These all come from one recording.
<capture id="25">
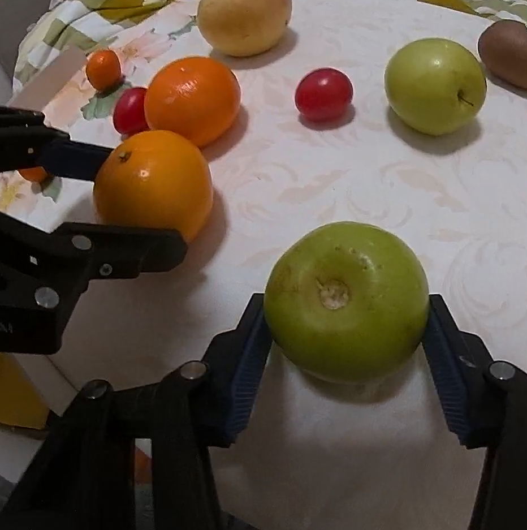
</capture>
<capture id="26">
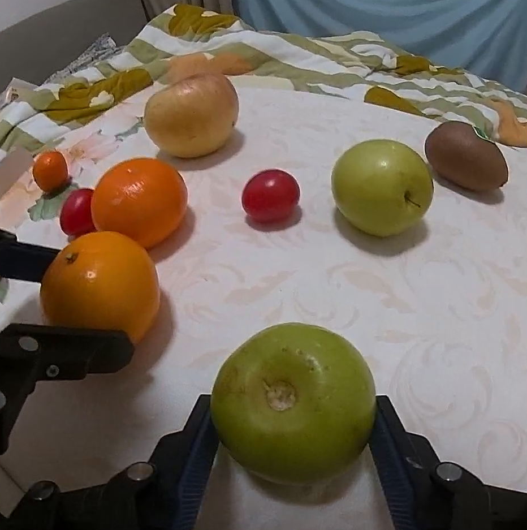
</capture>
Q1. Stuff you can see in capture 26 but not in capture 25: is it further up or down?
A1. up

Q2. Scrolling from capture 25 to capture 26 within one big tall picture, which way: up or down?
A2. up

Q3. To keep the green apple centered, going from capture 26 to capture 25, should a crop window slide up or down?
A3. up

